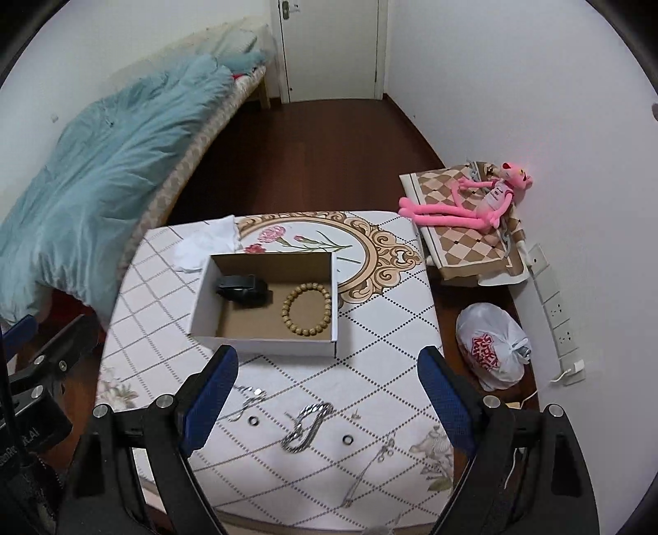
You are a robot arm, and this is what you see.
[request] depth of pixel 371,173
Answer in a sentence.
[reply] Along the camera's viewing axis, pixel 371,173 is 124 centimetres out.
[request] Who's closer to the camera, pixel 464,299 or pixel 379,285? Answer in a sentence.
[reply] Of pixel 464,299 and pixel 379,285, the lower depth value goes to pixel 379,285.
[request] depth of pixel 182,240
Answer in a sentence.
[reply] Relative to the camera, pixel 182,240 sits at a depth of 43 centimetres.
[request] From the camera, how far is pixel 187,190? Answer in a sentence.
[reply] The distance between the lens and pixel 187,190 is 124 centimetres.
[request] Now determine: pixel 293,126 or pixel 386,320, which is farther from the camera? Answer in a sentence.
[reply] Of pixel 293,126 and pixel 386,320, the one sitting further away is pixel 293,126.
